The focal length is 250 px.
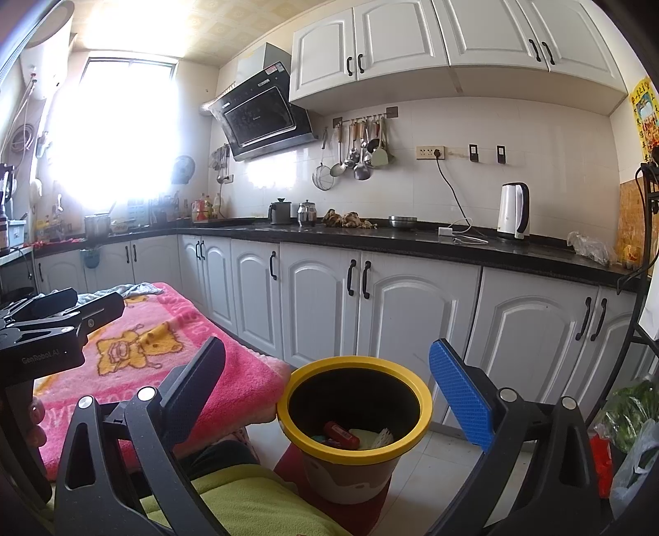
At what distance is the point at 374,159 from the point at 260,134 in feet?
3.172

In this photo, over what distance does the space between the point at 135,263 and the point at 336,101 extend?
69.80 inches

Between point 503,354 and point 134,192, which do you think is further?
point 134,192

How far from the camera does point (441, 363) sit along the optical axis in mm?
105

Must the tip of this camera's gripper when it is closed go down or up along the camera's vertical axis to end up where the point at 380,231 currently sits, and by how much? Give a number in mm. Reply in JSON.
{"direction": "up", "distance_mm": 199}

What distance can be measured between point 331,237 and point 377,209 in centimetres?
59.9

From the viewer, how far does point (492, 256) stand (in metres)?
0.567

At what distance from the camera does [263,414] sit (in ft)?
1.130

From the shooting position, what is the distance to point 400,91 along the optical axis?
102.1 centimetres

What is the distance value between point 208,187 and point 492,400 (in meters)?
2.852

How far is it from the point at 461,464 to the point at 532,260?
28.11 inches

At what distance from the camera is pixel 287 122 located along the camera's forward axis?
1459 millimetres

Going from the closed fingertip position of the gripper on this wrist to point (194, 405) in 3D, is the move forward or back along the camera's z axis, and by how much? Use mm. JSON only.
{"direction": "back", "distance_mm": 48}

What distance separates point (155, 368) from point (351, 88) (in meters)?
1.374

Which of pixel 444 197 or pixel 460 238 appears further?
pixel 444 197

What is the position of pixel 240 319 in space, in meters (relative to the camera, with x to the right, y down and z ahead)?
(-0.501, 0.279, 1.384)

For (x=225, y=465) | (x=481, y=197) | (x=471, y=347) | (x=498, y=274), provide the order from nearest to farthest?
(x=225, y=465)
(x=498, y=274)
(x=471, y=347)
(x=481, y=197)

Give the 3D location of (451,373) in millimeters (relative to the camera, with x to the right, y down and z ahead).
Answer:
(54, 45, 95)

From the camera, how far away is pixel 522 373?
0.552m

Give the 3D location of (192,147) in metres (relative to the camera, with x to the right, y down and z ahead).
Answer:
(-1.438, -1.312, 2.173)

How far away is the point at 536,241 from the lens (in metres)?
0.845

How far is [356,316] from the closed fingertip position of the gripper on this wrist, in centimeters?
77.9

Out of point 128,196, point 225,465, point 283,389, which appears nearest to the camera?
point 225,465

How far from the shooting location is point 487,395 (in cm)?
7.2

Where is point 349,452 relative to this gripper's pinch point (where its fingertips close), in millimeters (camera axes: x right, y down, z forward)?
(29, 212, 152)

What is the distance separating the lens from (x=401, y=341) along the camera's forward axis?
79.9 cm

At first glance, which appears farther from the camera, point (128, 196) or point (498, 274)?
point (128, 196)
